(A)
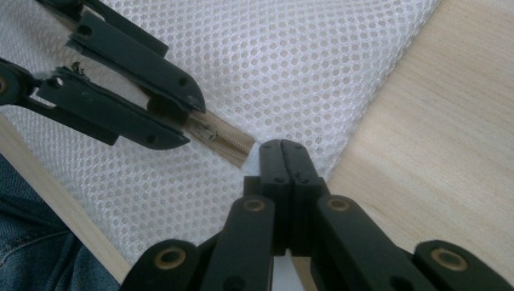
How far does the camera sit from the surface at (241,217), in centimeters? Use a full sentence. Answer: The estimated depth of the surface at (241,217) from the camera is 6.3cm.
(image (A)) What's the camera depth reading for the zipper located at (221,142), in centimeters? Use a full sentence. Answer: From where the picture was taken, the zipper located at (221,142) is about 11.5cm away.
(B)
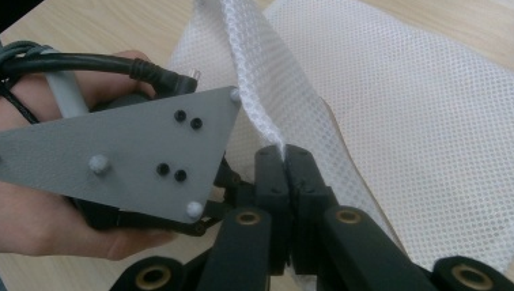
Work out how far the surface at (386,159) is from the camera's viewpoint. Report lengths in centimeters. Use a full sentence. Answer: In camera coordinates, the surface at (386,159) has a depth of 23.2cm.
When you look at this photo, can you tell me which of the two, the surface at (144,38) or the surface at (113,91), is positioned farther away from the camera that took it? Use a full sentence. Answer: Comparing the surface at (144,38) with the surface at (113,91), the object at greater depth is the surface at (144,38).
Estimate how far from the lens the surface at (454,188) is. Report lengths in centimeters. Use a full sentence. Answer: In camera coordinates, the surface at (454,188) has a depth of 21.4cm.
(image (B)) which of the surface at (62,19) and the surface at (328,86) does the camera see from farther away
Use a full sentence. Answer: Out of the surface at (62,19) and the surface at (328,86), the one further from the camera is the surface at (62,19).
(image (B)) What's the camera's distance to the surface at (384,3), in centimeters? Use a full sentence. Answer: The surface at (384,3) has a depth from the camera of 29.5cm.
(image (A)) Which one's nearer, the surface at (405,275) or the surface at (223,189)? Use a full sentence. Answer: Between the surface at (405,275) and the surface at (223,189), the one that comes first in depth is the surface at (405,275).
